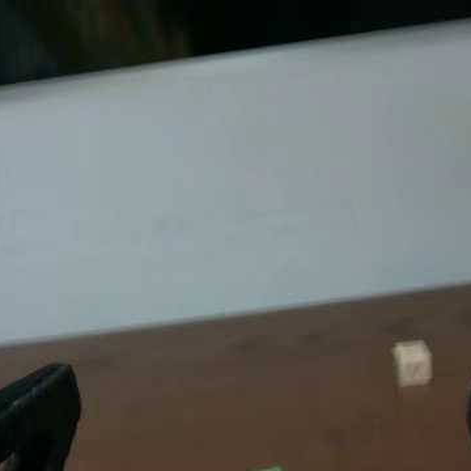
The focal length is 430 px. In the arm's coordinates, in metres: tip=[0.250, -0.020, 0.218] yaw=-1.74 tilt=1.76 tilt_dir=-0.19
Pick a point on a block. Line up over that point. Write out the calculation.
Block: pixel (411, 352)
Going straight down, the gripper lands: below the image
Error right in the image: about 0.125 m
Error up in the image: about 0.314 m
Image right, in the arm's axes = (cos(yaw), sin(yaw)) = (cos(-1.74), sin(-1.74)) = (-0.168, -0.986)
Image up, in the arm's axes = (-sin(yaw), cos(yaw)) = (0.986, -0.168)
Move = error right * image right + error up * image up = 0.125 * (-0.168, -0.986) + 0.314 * (0.986, -0.168) = (0.289, -0.176) m
New position = tip + move = (0.250, -0.020) + (0.289, -0.176) = (0.539, -0.196) m
Distance to move = sqrt(0.289^2 + (-0.176)^2) = 0.338 m
Lined up before the move (within 0.02 m)? 0.338 >= 0.02, so no
